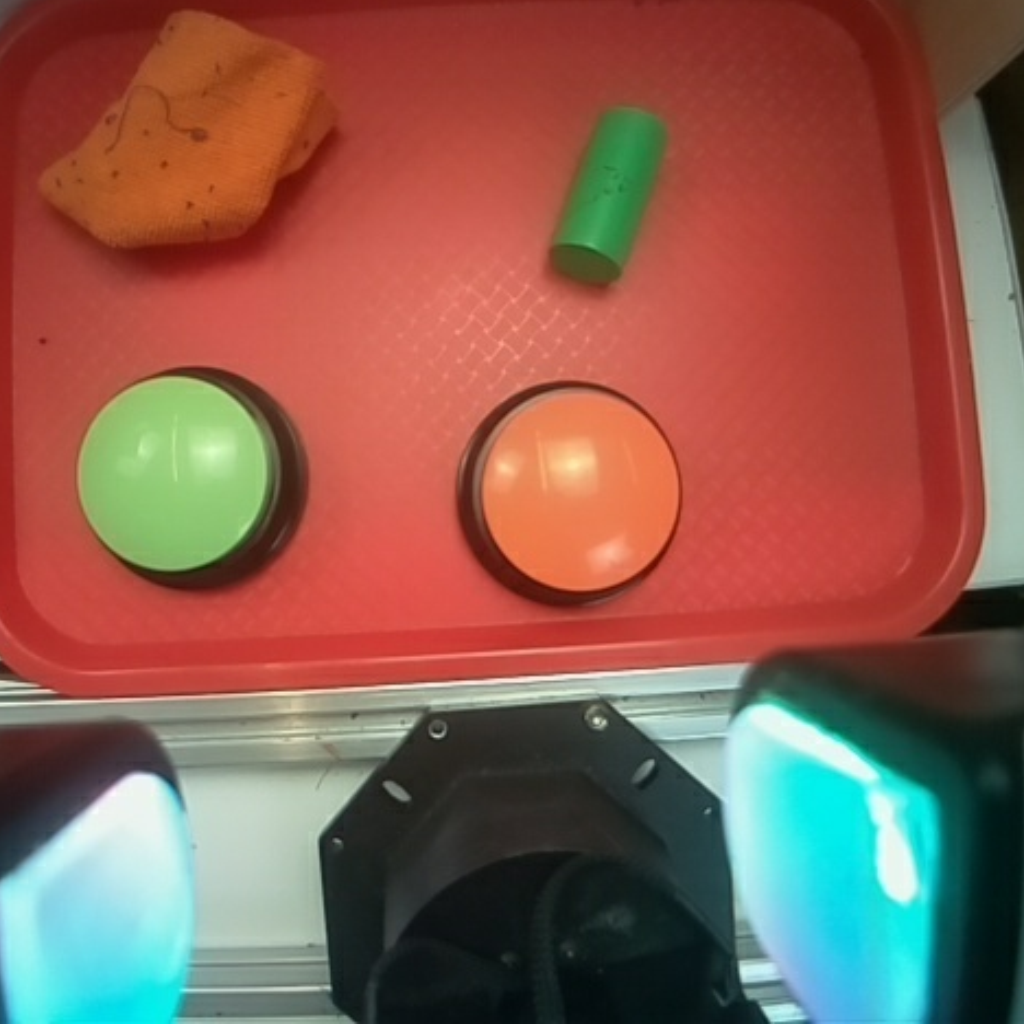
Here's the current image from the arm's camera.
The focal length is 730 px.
The longest measurement of the green cylinder is around 7.1 centimeters.
The red tray at (896,524) and the green cylinder at (609,193) are 17.9 centimeters apart.
The real width of the green cylinder is roughly 3.0 centimeters.
The distance from the camera to the red tray is 29.4 centimeters.
